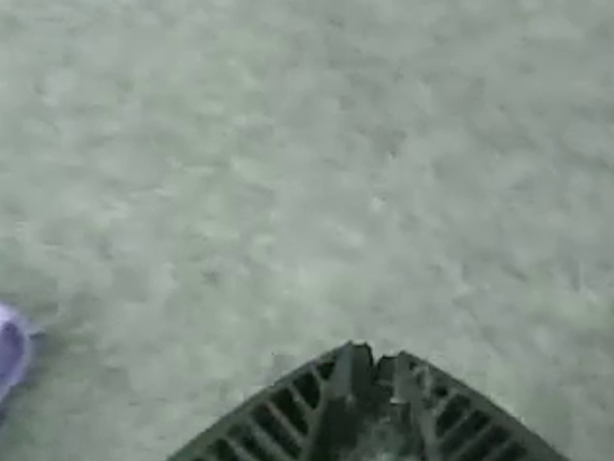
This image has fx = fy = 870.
Prompt: Please verify whether the lens is less than 60 cm from the surface at (244, 35). (Y/N)
Response: Y

Prompt: How far off is the surface at (37, 311) from the surface at (130, 137)?
Response: ~7.4 cm

Prompt: Estimate how far from the lens the surface at (360, 247) is.
Response: ~31.2 cm

Prompt: Estimate the camera's range to the surface at (130, 137).
Response: ~35.4 cm

Prompt: Give me the range from the camera to the surface at (62, 51).
Response: ~37.8 cm

